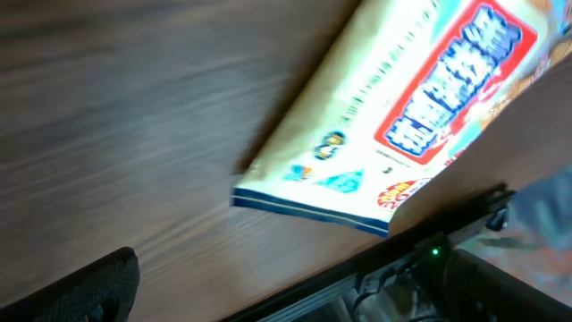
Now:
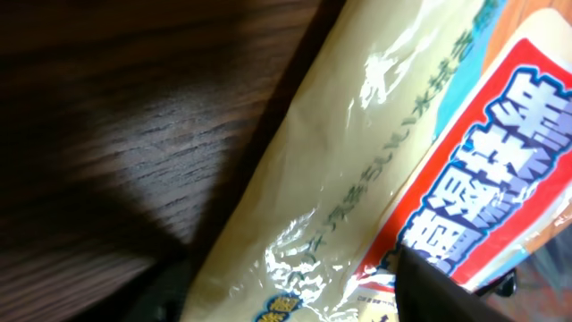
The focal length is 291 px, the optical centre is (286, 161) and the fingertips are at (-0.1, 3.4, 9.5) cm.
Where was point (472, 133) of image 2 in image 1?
[452, 44]
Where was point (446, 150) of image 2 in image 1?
[437, 53]
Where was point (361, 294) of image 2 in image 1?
[380, 149]
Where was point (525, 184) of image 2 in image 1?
[480, 80]
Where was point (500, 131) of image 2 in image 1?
[468, 44]
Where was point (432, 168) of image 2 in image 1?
[427, 64]
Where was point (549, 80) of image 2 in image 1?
[497, 14]
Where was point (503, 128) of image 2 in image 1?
[470, 42]
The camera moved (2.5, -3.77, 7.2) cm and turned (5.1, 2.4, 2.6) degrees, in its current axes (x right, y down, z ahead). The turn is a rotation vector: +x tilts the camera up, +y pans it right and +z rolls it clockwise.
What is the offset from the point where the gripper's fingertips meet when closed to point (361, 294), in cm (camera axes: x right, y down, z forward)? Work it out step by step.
Same point in image 1: (380, 149)
Lens distortion: small
Without the rotation = (380, 149) rotated by (-5.1, -2.4, -2.6) degrees = (367, 171)
Shift in y = 171 - 294 = -123 px
Pixels from centre = 171 - 161 = 10 px
Depth = (focal length × move down - pixels from centre × move ahead) / shift = (291 × (-3.77) - 10 × 7.2) / (-123) = (-1097.07 - 72) / (-123) = -1169.07 / (-123) = 9.5 cm
Right of the camera = (x - centre x) × depth / focal length = (361 - 286) × 9.5 / 291 = 2.4 cm
Down from the camera = (y - centre y) × depth / focal length = (294 - 161) × 9.5 / 291 = 4.3 cm
Offset = (right, down, depth) - fingertips = (2.4, 4.3, 9.5) - (-0.1, 3.4, 9.5) = (2.5, 0.9, 0.0) cm
If I closed now, would that point be between the fingertips? maybe
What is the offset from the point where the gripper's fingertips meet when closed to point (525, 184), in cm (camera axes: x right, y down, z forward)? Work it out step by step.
Same point in image 1: (480, 80)
Lens distortion: small
Without the rotation = (480, 80) rotated by (-5.1, -2.4, -2.6) degrees = (456, 101)
Shift in y = 101 - 184 = -83 px
Pixels from centre = 101 - 161 = -60 px
Depth = (focal length × move down - pixels from centre × move ahead) / shift = (291 × (-3.77) - (-60) × 7.2) / (-83) = (-1097.07 - (-432)) / (-83) = -665.07 / (-83) = 8.0 cm
Right of the camera = (x - centre x) × depth / focal length = (525 - 286) × 8.0 / 291 = 6.6 cm
Down from the camera = (y - centre y) × depth / focal length = (184 - 161) × 8.0 / 291 = 0.6 cm
Offset = (right, down, depth) - fingertips = (6.6, 0.6, 8.0) - (-0.1, 3.4, 9.5) = (6.7, -2.8, -1.5) cm
If I closed now, would that point be between the fingertips? no
